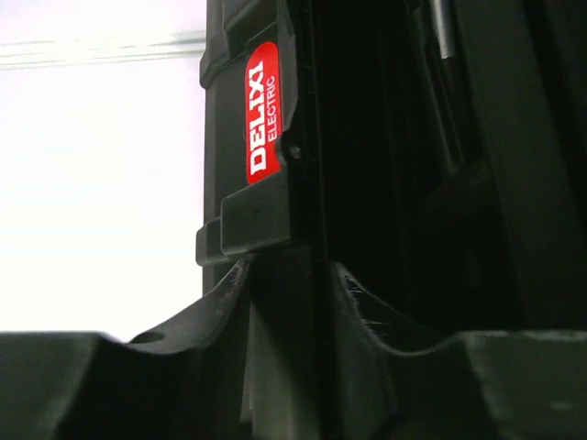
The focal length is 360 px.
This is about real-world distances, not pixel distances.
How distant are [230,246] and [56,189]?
26.98 inches

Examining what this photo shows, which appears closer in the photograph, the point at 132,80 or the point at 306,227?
the point at 306,227

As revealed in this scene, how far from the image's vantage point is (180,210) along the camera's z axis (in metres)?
0.681

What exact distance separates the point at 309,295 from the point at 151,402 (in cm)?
6.6

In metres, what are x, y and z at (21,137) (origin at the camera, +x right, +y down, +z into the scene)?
(-0.521, -0.163, 0.672)

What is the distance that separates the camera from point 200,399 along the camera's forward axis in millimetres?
66

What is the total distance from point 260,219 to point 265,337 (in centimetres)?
4.1

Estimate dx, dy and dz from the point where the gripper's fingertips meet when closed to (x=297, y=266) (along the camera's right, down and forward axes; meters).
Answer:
(0.002, -0.003, -0.031)

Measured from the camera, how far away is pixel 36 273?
64.7cm

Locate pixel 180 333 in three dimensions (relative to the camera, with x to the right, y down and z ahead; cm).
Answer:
(-2.4, 2.3, 7.4)

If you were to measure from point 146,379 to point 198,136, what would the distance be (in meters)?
0.698

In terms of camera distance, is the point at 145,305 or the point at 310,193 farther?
the point at 145,305

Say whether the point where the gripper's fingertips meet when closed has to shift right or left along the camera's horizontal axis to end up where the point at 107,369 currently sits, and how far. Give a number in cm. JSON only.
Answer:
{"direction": "left", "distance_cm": 1.9}

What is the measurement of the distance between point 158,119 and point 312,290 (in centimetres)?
68.3

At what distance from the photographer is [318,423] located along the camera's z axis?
0.347ft

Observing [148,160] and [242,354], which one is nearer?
[242,354]

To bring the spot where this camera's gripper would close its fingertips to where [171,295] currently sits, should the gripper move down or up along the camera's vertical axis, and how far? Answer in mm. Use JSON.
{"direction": "down", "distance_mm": 118}

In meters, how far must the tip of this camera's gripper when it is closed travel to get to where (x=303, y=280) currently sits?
0.034

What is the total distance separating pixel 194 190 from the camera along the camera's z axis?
0.687m

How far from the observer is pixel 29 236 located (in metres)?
0.653

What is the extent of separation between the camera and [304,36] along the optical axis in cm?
13.8

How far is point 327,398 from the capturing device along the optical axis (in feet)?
0.351

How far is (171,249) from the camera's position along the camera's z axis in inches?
26.57

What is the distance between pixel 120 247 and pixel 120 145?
19.8 cm

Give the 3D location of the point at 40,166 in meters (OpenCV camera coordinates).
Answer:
(-0.482, -0.107, 0.668)
